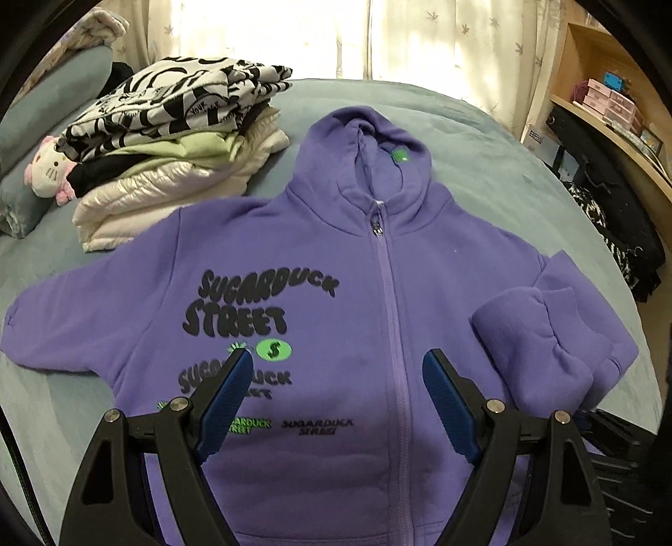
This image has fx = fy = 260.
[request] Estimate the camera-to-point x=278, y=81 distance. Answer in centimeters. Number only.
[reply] 30.5
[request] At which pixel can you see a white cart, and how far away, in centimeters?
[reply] not in this picture
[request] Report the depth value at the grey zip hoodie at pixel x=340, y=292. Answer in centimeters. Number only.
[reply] no grey zip hoodie in this image
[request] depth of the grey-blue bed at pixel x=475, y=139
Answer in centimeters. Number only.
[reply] 53.2
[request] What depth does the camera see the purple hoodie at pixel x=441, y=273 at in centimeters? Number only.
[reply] 25.8
